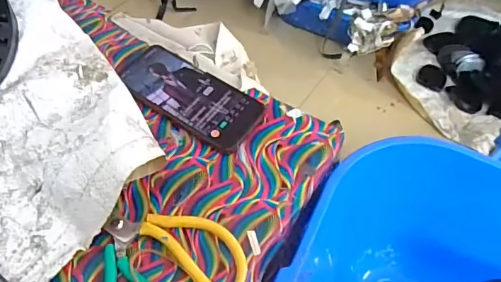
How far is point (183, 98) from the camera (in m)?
0.484
